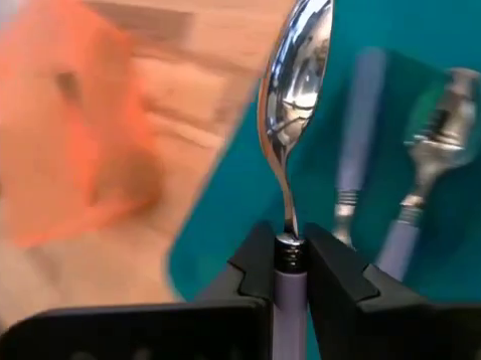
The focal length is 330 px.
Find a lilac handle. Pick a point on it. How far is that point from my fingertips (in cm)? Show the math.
Where the fingertips would meet: pixel (296, 234), depth: about 10.9 cm
Lilac handle: pixel (395, 253), depth: about 17.9 cm
Ahead = object depth - fingertip depth = 17.9 - 10.9 = 7.0 cm
Right of the fingertips: about 6.2 cm
Down from the fingertips: about 2.3 cm
Total distance = sqrt(ahead^2 + right^2 + down^2) = sqrt(7.0^2 + 6.2^2 + 2.3^2) = 9.6 cm
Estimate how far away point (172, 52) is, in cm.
27.3
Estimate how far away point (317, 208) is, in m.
0.212
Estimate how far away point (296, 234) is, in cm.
9.1
